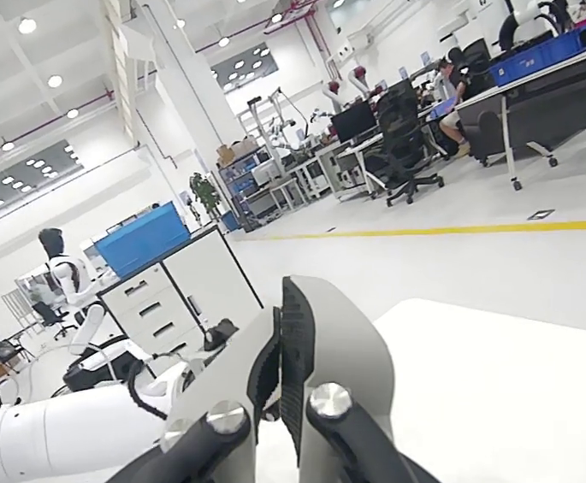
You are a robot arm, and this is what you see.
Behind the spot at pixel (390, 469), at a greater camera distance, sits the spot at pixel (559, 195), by 257.0 centimeters.
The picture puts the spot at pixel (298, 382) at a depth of 10.2 centimeters.
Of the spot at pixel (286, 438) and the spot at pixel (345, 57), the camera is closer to the spot at pixel (286, 438).
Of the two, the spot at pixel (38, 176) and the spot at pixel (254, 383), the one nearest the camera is the spot at pixel (254, 383).
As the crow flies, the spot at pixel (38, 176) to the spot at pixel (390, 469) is 684.8 centimeters.
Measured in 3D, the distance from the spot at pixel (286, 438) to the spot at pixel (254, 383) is 49.8 centimeters.
